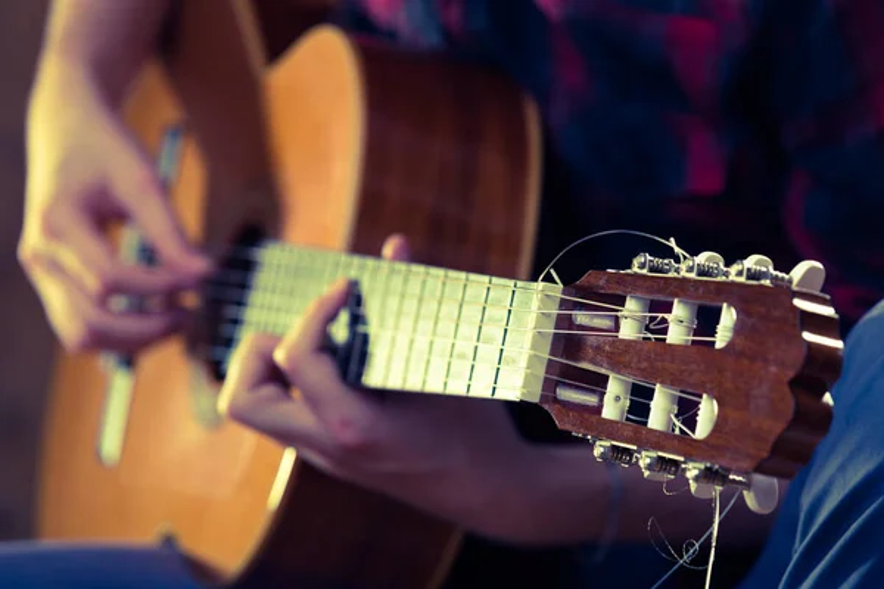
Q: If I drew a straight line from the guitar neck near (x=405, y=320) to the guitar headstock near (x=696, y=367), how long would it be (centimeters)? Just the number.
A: 24.2
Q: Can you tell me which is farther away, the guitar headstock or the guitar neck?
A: guitar neck
